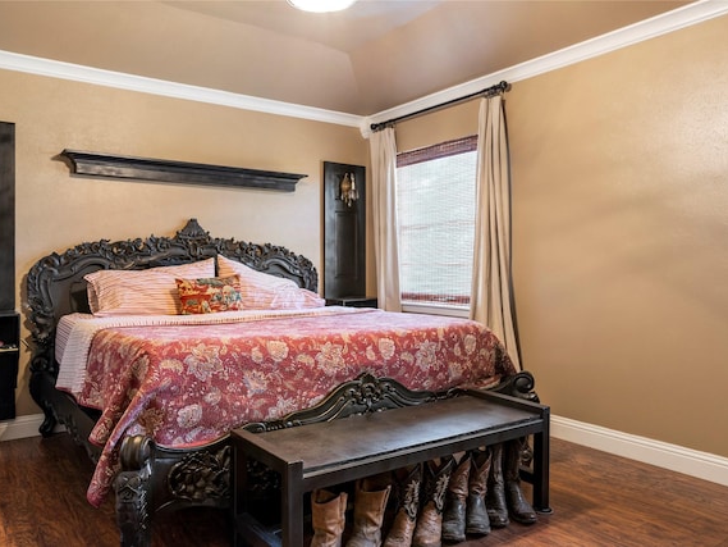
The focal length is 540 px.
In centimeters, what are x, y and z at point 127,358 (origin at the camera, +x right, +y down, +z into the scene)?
(-97, 35, 218)

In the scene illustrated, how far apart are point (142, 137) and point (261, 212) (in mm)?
1115

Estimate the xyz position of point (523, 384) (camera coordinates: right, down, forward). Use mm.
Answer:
(863, 602, 2948)

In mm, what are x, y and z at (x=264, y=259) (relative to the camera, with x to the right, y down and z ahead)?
(-851, -120, 4563)

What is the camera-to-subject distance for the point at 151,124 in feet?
13.5

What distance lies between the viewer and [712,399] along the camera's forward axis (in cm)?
299

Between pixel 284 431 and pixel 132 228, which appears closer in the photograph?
pixel 284 431

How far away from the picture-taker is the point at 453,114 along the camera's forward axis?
4.51 meters

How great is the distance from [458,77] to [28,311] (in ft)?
11.8

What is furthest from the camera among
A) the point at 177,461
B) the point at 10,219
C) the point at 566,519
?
the point at 10,219

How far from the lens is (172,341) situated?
84.7 inches

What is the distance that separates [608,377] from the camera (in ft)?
11.3

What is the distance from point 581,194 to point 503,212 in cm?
56

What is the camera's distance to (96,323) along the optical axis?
2946 millimetres

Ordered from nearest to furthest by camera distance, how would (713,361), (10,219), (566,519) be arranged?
(566,519) → (713,361) → (10,219)

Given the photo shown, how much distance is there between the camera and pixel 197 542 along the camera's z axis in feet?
7.25

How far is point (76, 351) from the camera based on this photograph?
2.88 metres

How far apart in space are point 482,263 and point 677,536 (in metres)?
2.15

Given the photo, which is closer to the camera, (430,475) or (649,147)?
(430,475)

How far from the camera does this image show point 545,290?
3.82m

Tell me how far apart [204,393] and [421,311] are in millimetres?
3011

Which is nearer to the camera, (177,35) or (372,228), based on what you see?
(177,35)

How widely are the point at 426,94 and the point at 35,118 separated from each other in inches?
119
